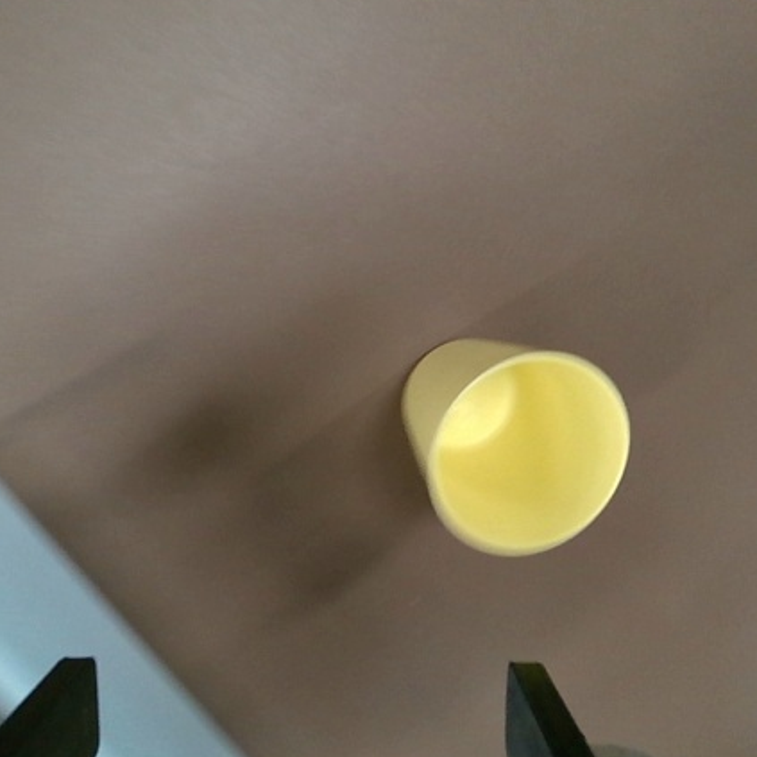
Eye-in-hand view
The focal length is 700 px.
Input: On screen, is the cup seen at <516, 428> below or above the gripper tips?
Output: above
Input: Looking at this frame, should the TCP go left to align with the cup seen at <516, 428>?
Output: nope
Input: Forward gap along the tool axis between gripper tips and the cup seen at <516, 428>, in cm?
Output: 17.5 cm
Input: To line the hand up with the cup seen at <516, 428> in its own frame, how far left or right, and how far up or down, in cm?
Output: 9.1 cm right, then 3.8 cm up
